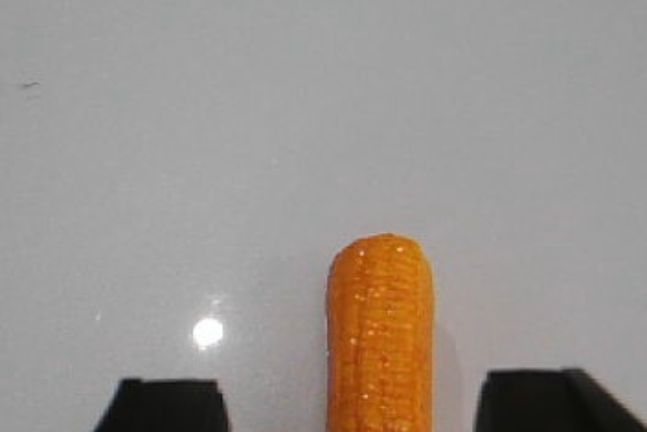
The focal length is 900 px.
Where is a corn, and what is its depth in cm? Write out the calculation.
Location: (381, 276)
Opposite edges: (328, 413), (431, 413)
Apparent span = 431 - 328 = 103 px
Actual span ~ 3.7 cm
Depth = focal length * actual span / apparent span = 900 * 3.7 / 103 = 32.3 cm
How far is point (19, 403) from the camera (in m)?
0.38
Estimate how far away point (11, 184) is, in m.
0.46
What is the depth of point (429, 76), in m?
0.49
